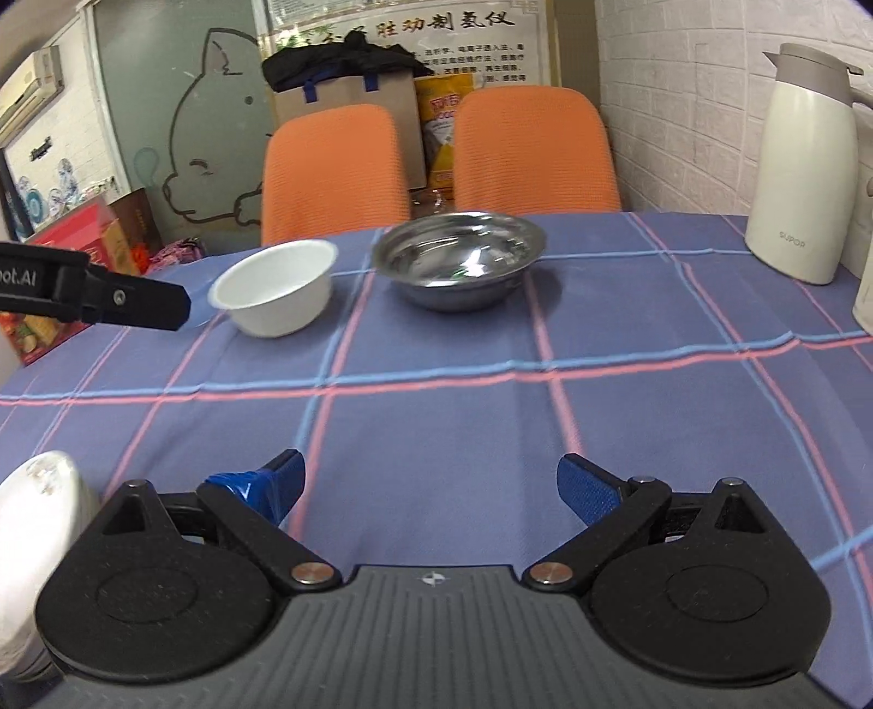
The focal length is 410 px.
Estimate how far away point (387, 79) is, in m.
0.927
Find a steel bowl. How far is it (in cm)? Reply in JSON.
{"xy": [459, 262], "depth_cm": 34.7}
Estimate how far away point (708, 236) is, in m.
0.380
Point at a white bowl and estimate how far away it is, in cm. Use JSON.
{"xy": [268, 276], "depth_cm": 35.8}
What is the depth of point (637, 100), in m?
0.795
